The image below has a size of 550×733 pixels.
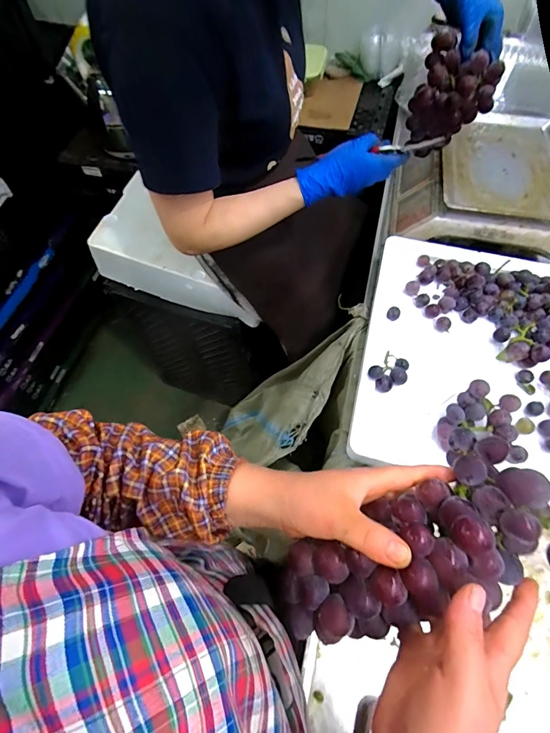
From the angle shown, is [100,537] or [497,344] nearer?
[100,537]

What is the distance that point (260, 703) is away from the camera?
0.236 m

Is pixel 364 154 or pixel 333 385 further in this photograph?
pixel 333 385

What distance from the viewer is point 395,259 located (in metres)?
0.703

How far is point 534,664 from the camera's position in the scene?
433mm

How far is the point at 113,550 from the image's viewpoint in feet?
0.754

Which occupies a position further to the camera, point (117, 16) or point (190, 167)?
point (190, 167)

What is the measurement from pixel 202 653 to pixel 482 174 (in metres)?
0.840

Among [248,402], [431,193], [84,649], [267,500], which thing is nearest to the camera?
[84,649]

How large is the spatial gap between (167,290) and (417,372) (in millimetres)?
627

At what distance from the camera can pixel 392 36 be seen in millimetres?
1067

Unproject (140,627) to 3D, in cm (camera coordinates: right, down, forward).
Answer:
(-7.1, 13.8, 19.9)

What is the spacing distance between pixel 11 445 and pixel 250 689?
0.225 metres

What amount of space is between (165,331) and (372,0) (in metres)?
1.090

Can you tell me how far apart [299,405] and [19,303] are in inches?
43.25

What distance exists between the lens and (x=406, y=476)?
0.322 m

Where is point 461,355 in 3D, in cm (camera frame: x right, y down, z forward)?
(30.4, -1.8, 61.6)

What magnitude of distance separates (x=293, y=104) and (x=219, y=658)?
67.0 cm

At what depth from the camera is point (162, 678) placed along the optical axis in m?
0.187

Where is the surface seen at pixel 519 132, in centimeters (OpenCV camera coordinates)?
(49.9, -47.7, 77.1)

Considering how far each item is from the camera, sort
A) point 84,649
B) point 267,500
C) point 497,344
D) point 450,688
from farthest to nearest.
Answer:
1. point 497,344
2. point 267,500
3. point 450,688
4. point 84,649

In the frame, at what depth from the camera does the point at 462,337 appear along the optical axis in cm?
63.4

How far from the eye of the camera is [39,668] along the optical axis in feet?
0.527
